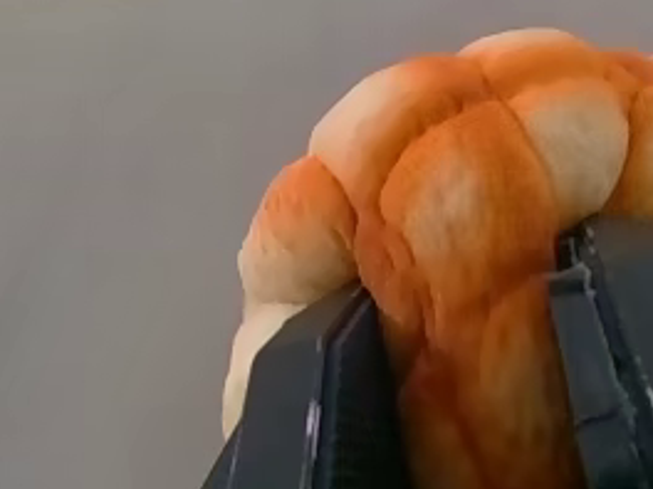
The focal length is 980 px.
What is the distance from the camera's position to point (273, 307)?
99 mm

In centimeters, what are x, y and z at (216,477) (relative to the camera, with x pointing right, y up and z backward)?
(-0.8, -1.7, -7.1)

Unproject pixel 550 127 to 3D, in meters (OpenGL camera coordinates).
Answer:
(0.020, 0.011, -0.088)

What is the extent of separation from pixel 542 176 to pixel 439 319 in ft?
0.053

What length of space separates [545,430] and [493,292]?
0.040 feet

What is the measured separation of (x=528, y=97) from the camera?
9.0 centimetres

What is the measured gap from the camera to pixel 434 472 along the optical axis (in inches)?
3.07

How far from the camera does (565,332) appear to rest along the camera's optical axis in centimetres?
7.3

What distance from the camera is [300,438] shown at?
69 millimetres

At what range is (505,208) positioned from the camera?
3.25 inches

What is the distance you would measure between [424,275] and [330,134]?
0.071ft

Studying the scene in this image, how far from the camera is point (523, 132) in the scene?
0.088 m

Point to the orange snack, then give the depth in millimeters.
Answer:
(599, 188), 88 millimeters

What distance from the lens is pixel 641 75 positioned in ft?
0.327

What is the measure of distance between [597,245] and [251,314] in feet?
0.125
